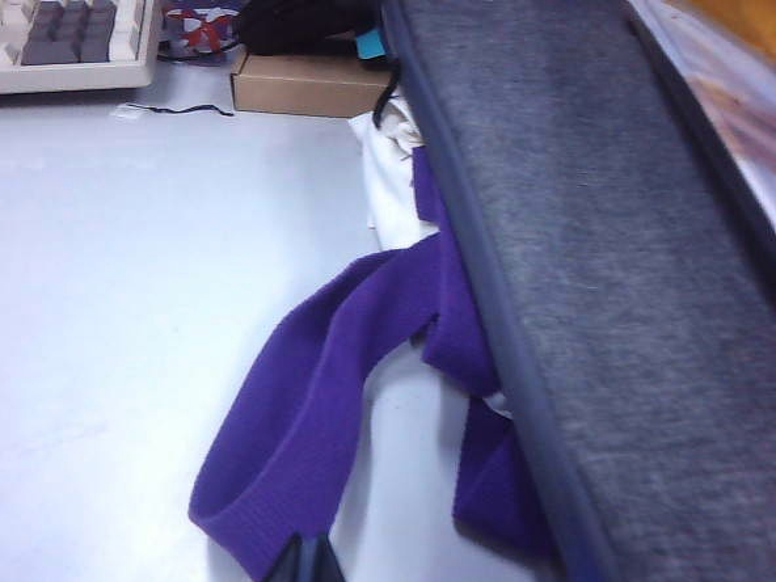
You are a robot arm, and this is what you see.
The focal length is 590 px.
the grey sleeve seen at (594, 262) vs the purple strap seen at (319, 405) gripper proximity: the purple strap
